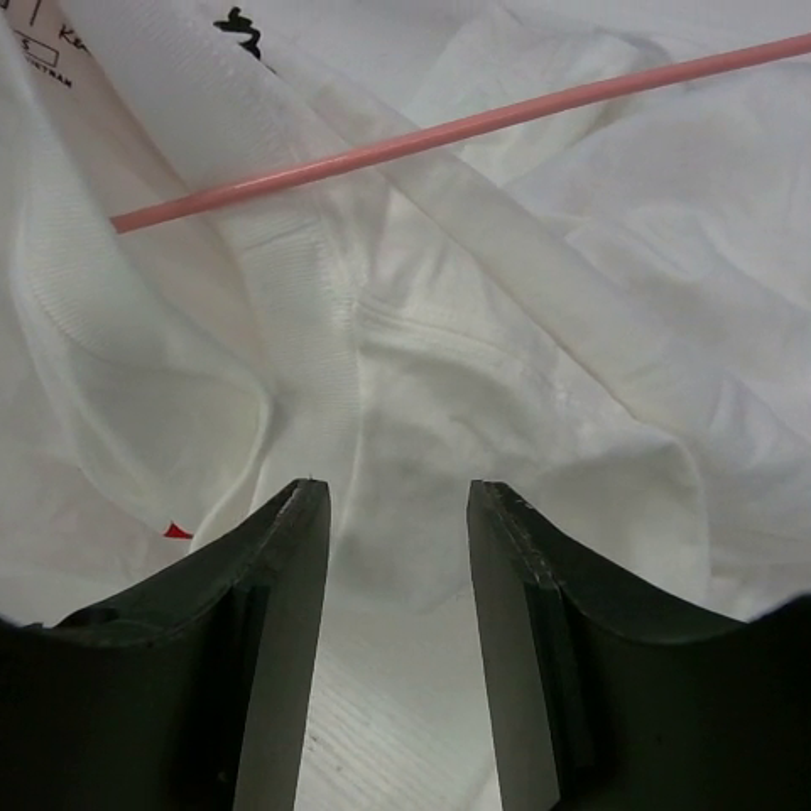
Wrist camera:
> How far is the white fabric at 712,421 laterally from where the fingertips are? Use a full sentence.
Compared with the fingertips, the white fabric at 712,421 sits off to the side by 8.5 centimetres right.
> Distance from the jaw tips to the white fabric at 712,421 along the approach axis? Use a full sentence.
The gripper's remaining advance to be level with the white fabric at 712,421 is 3.3 centimetres.
